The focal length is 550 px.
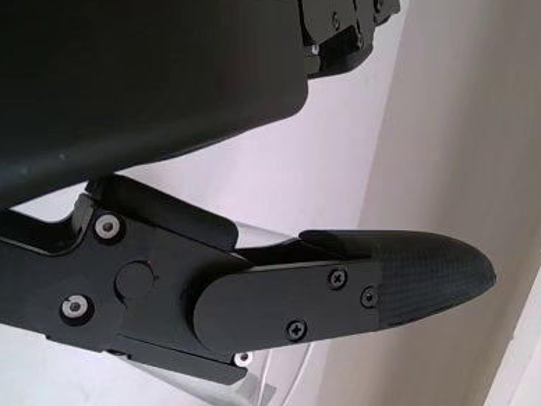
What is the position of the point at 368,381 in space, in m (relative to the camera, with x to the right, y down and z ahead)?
(0.123, 0.223, 0.676)

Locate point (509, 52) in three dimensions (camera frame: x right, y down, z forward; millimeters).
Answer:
(228, -143, 531)

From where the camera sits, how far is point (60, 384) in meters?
0.241

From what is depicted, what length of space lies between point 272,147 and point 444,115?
25.9 centimetres

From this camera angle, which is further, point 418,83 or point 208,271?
point 418,83

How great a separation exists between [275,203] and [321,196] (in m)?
0.096

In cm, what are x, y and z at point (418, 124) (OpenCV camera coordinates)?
(15.6, -8.2, 58.2)

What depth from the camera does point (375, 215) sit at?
0.622 m

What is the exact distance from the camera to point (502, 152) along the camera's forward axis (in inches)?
21.80

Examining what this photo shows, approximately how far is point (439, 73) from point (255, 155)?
281 mm

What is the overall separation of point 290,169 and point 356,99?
12.5 cm

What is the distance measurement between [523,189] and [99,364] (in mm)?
452

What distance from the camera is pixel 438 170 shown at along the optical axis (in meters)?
0.585

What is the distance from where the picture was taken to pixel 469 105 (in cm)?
55.7

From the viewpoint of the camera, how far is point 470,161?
56.9 cm

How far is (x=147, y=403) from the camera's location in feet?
1.041

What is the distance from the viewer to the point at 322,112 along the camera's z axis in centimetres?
45.3

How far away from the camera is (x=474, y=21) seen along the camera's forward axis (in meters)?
0.535

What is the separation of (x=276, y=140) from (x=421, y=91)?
0.811 ft
